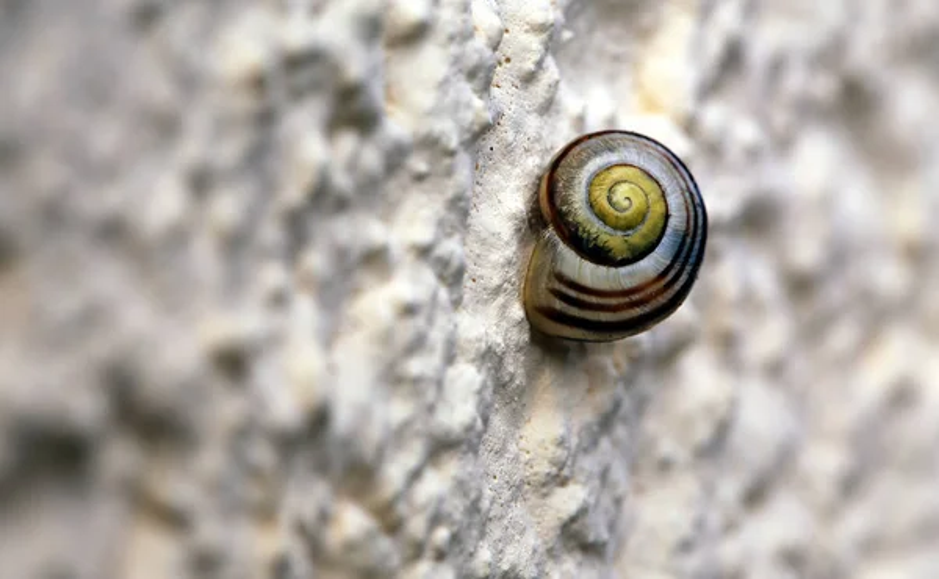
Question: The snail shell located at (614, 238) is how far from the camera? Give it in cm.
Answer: 16.0 cm.

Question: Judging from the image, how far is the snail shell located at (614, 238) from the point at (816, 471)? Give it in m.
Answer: 0.053 m.

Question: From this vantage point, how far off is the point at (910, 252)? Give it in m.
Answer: 0.210 m.

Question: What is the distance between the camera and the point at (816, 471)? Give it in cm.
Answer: 19.8 cm.

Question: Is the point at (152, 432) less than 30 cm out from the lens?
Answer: Yes.

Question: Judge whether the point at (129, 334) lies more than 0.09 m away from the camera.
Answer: Yes.

